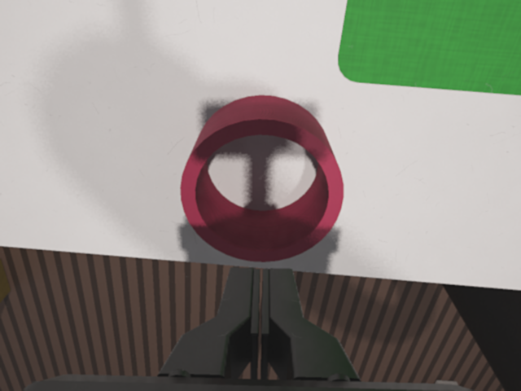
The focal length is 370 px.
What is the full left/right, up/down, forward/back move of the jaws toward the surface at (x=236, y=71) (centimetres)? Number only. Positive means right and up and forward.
(-1.7, +5.0, +13.3)
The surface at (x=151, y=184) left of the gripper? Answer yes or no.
yes
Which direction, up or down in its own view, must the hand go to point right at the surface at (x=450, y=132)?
up
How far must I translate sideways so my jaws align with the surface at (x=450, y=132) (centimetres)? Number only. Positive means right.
+12.1
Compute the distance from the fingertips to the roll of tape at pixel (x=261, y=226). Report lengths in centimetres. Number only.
12.4
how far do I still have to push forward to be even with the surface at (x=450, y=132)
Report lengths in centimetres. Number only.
13.4
